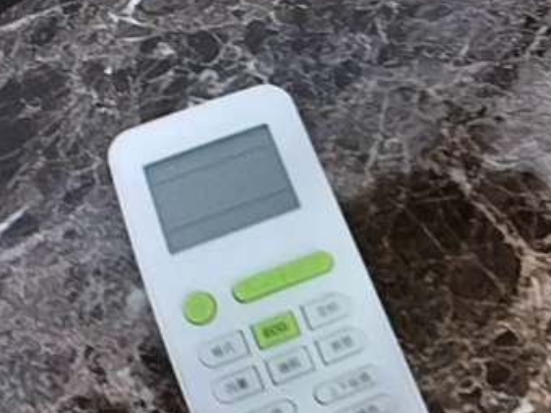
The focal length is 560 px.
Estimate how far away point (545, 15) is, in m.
0.199
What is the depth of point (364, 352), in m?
0.137
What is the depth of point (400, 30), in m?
0.187
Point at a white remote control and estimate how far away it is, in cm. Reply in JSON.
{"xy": [280, 342], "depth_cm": 13.5}
